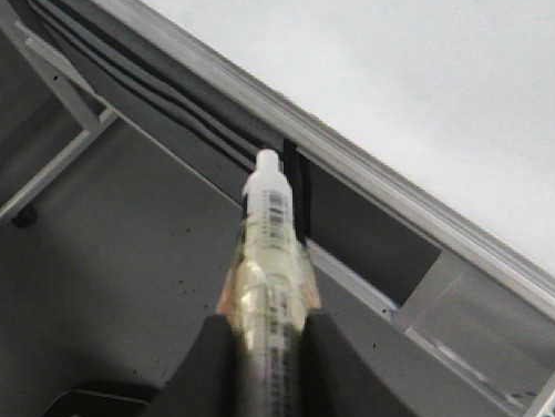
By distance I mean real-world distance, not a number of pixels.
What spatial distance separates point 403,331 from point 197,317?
1.804ft

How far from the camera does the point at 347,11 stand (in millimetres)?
260

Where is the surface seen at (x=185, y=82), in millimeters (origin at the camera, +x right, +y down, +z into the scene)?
(-80, -110, 473)

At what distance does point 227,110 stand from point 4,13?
0.54 m

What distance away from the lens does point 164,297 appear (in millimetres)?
1130

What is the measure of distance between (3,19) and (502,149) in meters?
0.80

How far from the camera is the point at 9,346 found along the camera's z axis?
3.711 ft

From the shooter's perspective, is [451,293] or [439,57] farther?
[451,293]

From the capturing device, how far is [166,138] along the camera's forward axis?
66.5 centimetres

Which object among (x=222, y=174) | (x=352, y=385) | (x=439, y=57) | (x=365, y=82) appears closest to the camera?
(x=352, y=385)

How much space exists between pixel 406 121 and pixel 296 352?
0.19m

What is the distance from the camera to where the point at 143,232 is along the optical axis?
1.18 metres

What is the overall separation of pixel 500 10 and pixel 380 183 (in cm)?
10.1

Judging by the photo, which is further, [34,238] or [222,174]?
[34,238]

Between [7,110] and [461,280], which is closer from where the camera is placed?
[461,280]

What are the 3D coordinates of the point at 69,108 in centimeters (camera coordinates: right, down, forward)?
(-41.4, -19.9, 107.7)

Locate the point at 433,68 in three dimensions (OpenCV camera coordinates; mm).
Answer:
(71, -63, 247)

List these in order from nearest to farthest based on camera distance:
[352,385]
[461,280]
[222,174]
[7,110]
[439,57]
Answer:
[352,385], [439,57], [461,280], [222,174], [7,110]

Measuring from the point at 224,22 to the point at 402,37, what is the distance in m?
0.11

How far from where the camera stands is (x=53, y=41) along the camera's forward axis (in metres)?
0.72

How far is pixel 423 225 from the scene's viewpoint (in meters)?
0.28

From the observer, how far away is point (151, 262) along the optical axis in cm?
116.0

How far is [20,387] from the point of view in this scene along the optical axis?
1.10 metres
